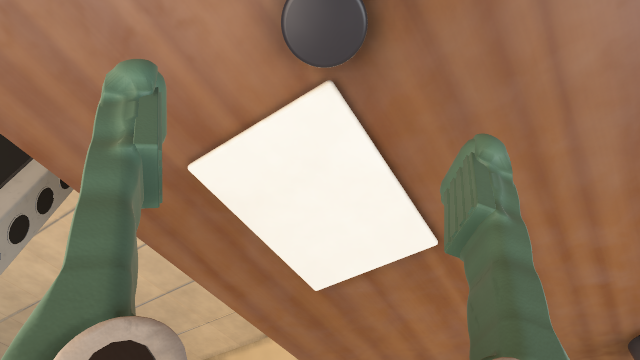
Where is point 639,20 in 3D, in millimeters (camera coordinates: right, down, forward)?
(229, -114, 273)

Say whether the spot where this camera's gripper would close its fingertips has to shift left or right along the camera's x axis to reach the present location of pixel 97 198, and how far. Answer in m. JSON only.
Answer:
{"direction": "left", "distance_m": 0.045}

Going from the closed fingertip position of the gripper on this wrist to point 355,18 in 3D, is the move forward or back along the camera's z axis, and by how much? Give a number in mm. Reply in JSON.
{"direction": "forward", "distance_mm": 121}

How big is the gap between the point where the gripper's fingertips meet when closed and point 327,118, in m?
0.19

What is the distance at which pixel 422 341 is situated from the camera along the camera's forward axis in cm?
53.9

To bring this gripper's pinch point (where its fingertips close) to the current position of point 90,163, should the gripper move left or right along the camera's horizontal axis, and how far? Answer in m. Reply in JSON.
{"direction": "left", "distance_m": 0.050}

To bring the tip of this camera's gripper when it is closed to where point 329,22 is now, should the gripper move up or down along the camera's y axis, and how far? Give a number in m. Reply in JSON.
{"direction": "up", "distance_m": 0.090}

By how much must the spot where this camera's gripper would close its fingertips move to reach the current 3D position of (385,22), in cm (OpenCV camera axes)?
(4.9, -9.9, 14.3)

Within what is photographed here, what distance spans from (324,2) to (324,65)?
0.04m

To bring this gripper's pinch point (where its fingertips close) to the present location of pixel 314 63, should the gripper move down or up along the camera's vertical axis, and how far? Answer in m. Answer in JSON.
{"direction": "up", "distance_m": 0.068}

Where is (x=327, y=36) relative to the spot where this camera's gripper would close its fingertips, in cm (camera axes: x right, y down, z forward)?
(0.6, -8.3, 12.9)

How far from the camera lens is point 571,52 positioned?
0.29 meters

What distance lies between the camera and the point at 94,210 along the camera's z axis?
0.244 feet

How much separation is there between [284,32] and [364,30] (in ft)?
0.18

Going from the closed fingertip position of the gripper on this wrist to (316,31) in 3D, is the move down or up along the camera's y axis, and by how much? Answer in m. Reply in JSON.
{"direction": "up", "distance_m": 0.086}

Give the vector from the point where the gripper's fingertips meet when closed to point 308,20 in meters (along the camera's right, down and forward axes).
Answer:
(-0.007, -0.091, 0.122)

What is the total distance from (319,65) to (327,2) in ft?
0.14

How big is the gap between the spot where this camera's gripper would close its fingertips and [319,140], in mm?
197

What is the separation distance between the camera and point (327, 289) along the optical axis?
1.547 feet

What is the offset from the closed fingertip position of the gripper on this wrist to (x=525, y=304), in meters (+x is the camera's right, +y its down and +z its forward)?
(0.046, 0.044, -0.052)
